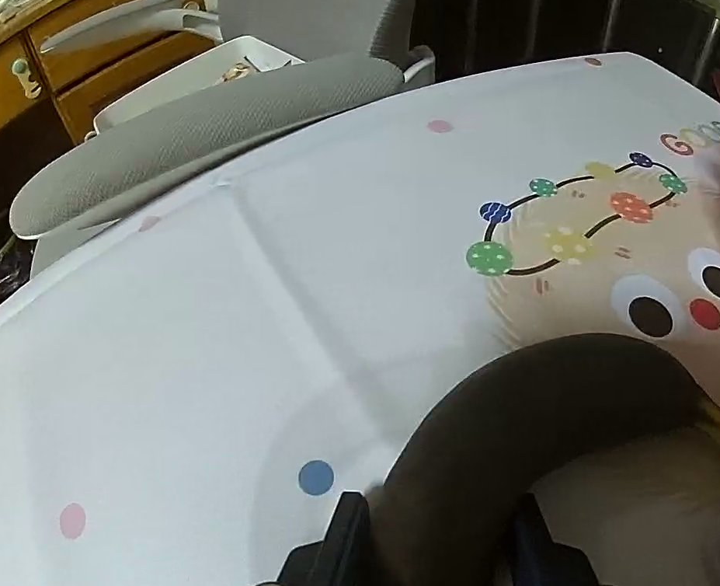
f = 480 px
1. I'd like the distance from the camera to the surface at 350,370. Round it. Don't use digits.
Six inches
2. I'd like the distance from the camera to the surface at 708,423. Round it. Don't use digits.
Four inches
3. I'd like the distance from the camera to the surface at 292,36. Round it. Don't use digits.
Nineteen inches
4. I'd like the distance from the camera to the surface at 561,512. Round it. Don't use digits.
Four inches
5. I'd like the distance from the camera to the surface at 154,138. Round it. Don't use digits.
Nine inches
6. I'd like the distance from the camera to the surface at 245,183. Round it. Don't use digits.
Nine inches
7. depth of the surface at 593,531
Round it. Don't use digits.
Four inches
